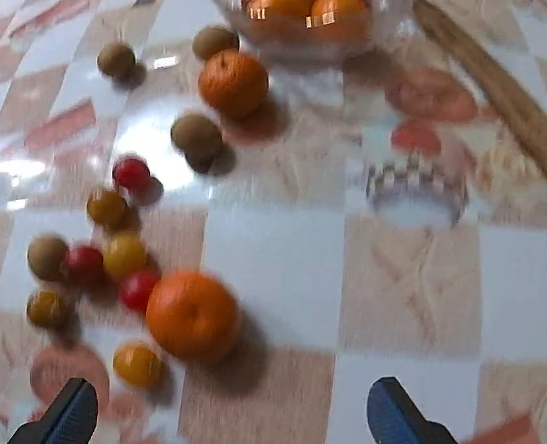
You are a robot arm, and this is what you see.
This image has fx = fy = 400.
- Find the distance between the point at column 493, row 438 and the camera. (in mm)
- That's 136 mm.
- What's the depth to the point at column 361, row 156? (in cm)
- About 19.4 cm from the camera.
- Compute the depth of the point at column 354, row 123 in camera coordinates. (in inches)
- About 8.0 in.
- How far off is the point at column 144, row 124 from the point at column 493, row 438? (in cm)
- Roughly 24.6 cm.
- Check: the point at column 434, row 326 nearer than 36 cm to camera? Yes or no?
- Yes.
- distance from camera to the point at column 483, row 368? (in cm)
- Close to 14.9 cm.
